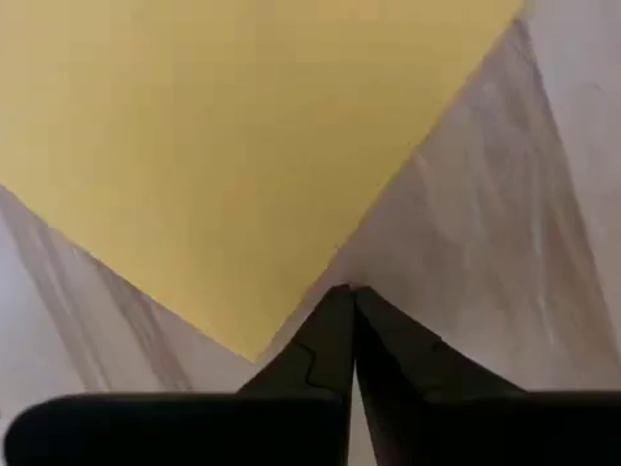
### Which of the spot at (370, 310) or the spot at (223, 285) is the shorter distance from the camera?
The spot at (370, 310), by the look of it.

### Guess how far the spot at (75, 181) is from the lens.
Around 10.7 centimetres.

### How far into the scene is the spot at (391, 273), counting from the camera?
Approximately 10.2 centimetres.

